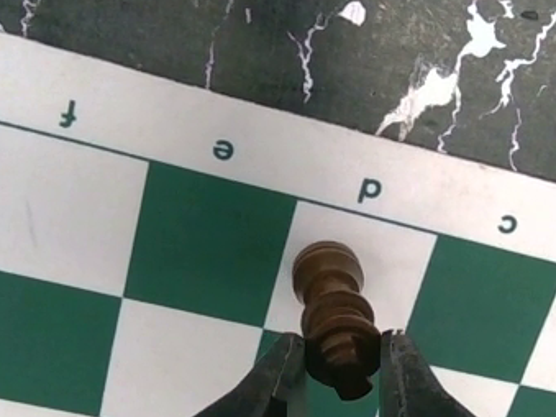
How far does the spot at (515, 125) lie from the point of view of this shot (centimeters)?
17.3 cm or so.
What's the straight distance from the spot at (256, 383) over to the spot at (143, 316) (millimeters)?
Looks like 83 mm.
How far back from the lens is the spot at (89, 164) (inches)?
Somewhere near 7.1 in.
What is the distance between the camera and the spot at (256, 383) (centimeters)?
It's about 11.2 cm away.
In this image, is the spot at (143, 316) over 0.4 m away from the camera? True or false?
false
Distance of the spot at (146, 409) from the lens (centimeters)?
It's roughly 19.7 cm from the lens.
